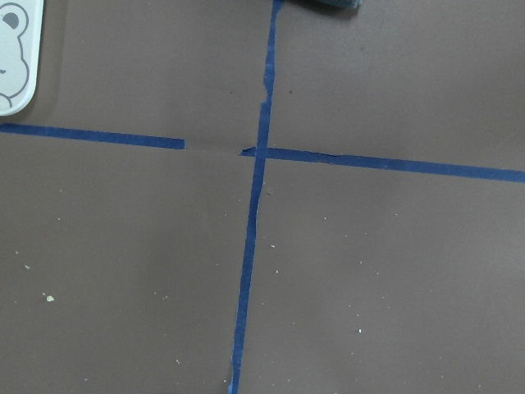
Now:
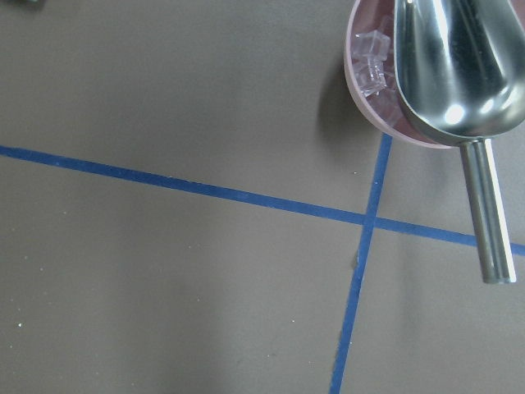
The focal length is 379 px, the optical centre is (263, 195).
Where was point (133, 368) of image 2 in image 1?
[479, 369]
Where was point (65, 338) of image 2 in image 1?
[406, 342]
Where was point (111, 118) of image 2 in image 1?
[436, 115]
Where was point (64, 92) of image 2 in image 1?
[385, 94]
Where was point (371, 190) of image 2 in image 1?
out of view
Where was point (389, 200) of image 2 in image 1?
out of view
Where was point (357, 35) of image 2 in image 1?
out of view
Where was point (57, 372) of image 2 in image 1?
[401, 377]
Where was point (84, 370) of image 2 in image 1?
[427, 374]
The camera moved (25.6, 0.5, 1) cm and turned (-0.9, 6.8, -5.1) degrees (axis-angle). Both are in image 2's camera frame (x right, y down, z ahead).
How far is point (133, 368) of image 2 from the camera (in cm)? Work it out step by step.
Match in image 1: (479, 369)
Lens distortion: small
Without the rotation = (479, 369) rotated by (0.9, -6.8, 5.1) degrees = (407, 368)
Shift in x = 407 - 133 = 274 px
Pixels from centre = 407 - 263 = 144 px
Depth = (focal length * move right - pixels from centre * move ahead) / shift = (379 * 25.6 - 144 * 1) / 274 = (9702.4 - 144) / 274 = 9558.4 / 274 = 34.9 cm
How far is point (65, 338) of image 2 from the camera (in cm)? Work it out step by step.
Match in image 1: (406, 342)
Lens distortion: small
Without the rotation = (406, 342) rotated by (0.9, -6.8, 5.1) degrees = (343, 340)
Shift in x = 343 - 65 = 278 px
Pixels from centre = 343 - 263 = 80 px
Depth = (focal length * move right - pixels from centre * move ahead) / shift = (379 * 25.6 - 80 * 1) / 278 = (9702.4 - 80) / 278 = 9622.4 / 278 = 34.6 cm
